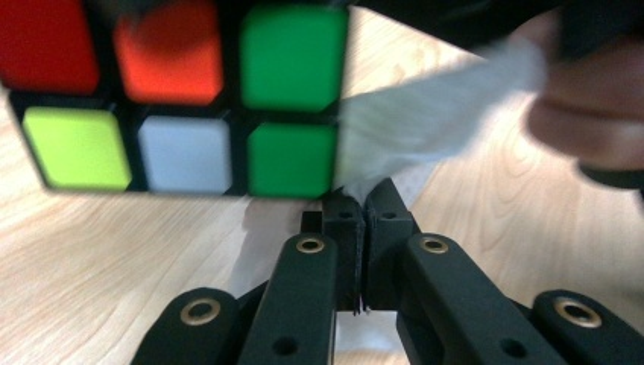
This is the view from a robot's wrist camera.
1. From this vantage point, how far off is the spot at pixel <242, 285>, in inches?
6.1 inches
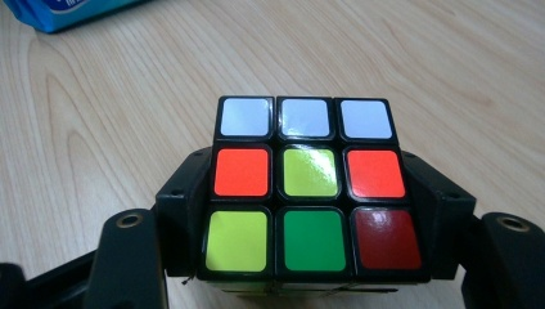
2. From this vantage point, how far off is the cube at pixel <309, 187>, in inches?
3.1 inches
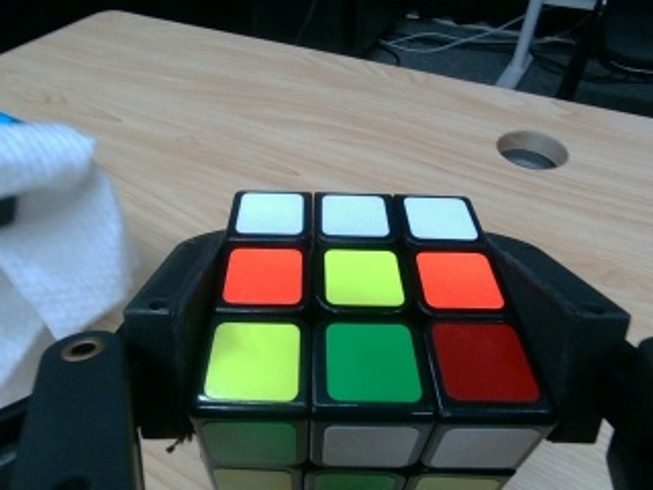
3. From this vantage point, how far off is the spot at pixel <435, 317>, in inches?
3.1 inches
